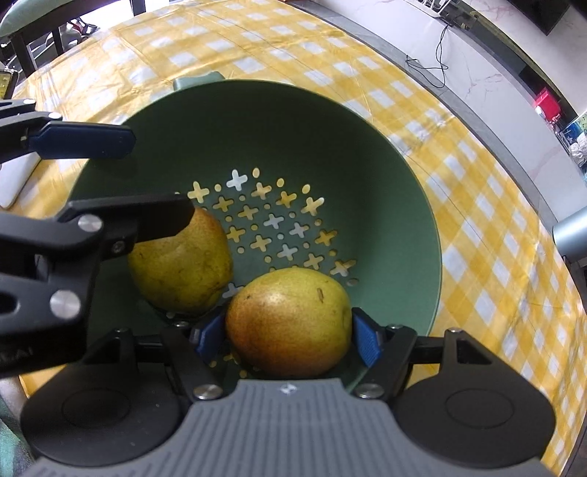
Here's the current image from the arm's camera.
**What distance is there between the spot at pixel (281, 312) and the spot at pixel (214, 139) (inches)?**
5.2 inches

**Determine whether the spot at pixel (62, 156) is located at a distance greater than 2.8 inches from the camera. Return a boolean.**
true

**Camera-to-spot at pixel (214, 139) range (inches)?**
6.9 inches

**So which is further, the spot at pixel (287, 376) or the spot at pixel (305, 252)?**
the spot at pixel (305, 252)

